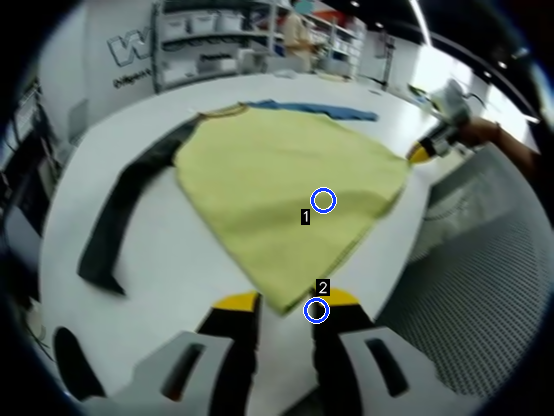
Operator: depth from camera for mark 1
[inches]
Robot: 8.3 in
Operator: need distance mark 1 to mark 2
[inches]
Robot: 5.8 in
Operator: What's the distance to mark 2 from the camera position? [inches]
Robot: 3.2 in
